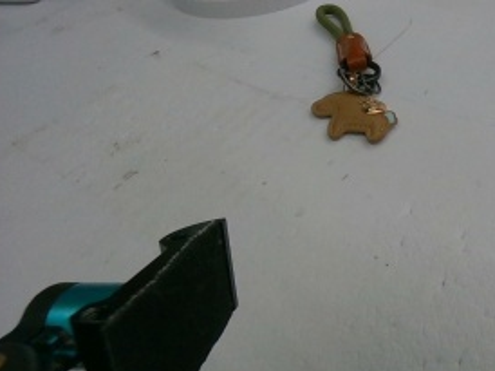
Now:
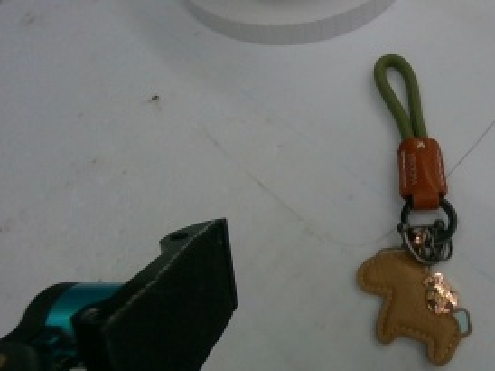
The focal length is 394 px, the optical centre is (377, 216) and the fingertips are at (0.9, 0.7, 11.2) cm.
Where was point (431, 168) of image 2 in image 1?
[359, 46]
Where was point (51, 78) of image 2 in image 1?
[76, 53]
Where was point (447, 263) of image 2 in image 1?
[378, 95]
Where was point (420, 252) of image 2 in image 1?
[355, 85]
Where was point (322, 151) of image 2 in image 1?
[282, 59]
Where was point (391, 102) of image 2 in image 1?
[328, 26]
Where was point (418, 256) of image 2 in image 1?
[353, 86]
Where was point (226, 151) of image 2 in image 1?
[211, 69]
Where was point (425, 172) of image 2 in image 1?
[355, 48]
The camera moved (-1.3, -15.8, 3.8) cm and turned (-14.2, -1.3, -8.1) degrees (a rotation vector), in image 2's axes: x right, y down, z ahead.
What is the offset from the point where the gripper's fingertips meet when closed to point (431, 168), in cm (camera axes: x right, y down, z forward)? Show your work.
In image 1: (359, 46)
Lens distortion: small
With the camera's turn undone = (359, 46) rotated by (14.2, 1.3, 8.1) degrees = (401, -87)
Disparity in y = -87 - 168 = -255 px
Pixels from centre = -87 - 216 = -303 px
Depth = (focal length * move down - pixels from centre * move ahead) / disparity = (394 * (-15.8) - (-303) * 3.8) / (-255) = (-6225.2 - (-1151.4)) / (-255) = -5073.8 / (-255) = 19.9 cm
Right of the camera = (x - centre x) * depth / focal length = (431 - 377) * 19.9 / 394 = 2.7 cm
Down from the camera = (y - centre y) * depth / focal length = (168 - 216) * 19.9 / 394 = -2.4 cm
Offset = (right, down, depth) - fingertips = (2.7, -2.4, 19.9) - (0.9, 0.7, 11.2) = (1.8, -3.1, 8.7) cm
Would the fingertips close on that exact spot? no
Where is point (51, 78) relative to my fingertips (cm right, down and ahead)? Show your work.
In image 1: (76, 53)
Lens distortion: small
With the camera's turn undone = (76, 53) rotated by (14.2, 1.3, 8.1) degrees = (79, -122)
Disparity in y = -122 - 78 = -200 px
Pixels from centre = -122 - 216 = -338 px
Depth = (focal length * move down - pixels from centre * move ahead) / disparity = (394 * (-15.8) - (-338) * 3.8) / (-200) = (-6225.2 - (-1284.4)) / (-200) = -4940.8 / (-200) = 24.7 cm
Right of the camera ≈ -20.6 cm
Down from the camera ≈ -8.8 cm
Offset = (right, down, depth) - fingertips = (-20.6, -8.8, 24.7) - (0.9, 0.7, 11.2) = (-21.5, -9.5, 13.5) cm
Would the fingertips close on that exact spot? no
